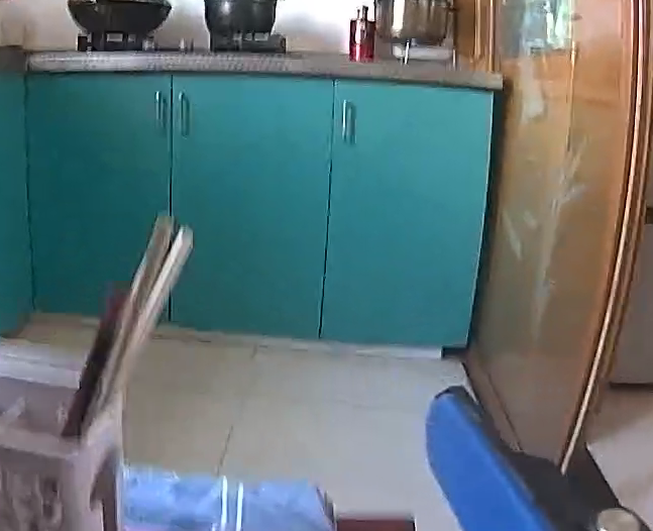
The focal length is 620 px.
Query: Checking: how far is the basket at pixel [24, 500] from my camera right now?
Result: ~0.29 meters.
Query: Length of the straight line joining the spot at [525, 360] and the basket at pixel [24, 500]?
Result: ~1.16 meters.
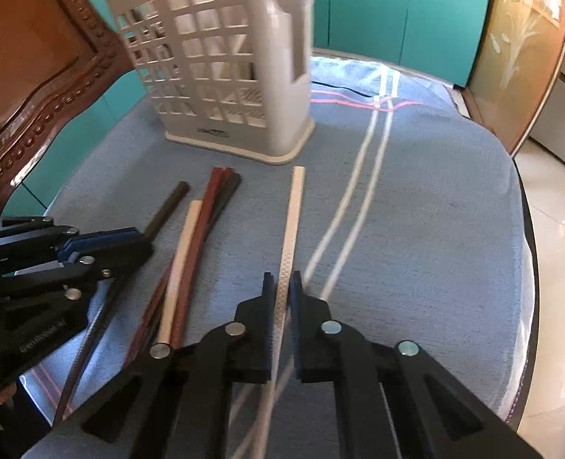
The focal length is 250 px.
Query: Checking: how far is the white chopstick at pixel [293, 214] from my camera right now?
Result: ~0.15 meters.
Query: Length of the straight line joining the spot at [191, 272] and the white chopstick at pixel [293, 214]?
Result: ~0.07 meters.
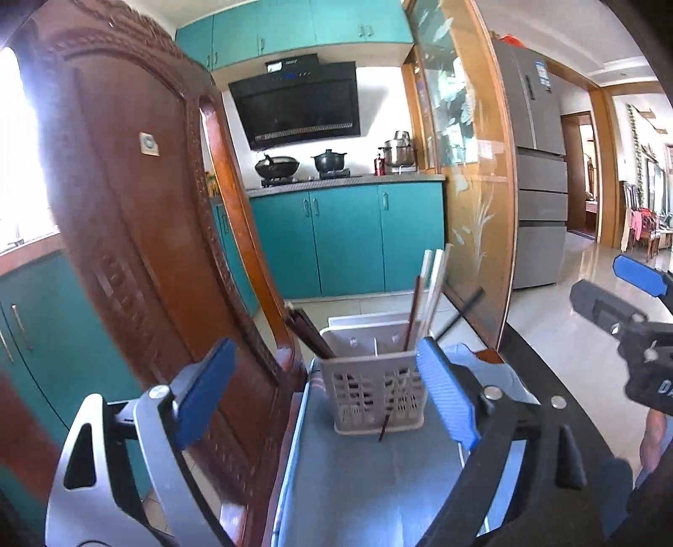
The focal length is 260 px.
Query: Checking: how far is the blue cloth at pixel [370, 484] from my camera right now?
Result: ~0.24 meters.
Query: Length of the straight line joining the blue cloth at pixel [370, 484] and the grey slotted utensil basket at pixel [370, 379]?
Result: ~0.15 meters.
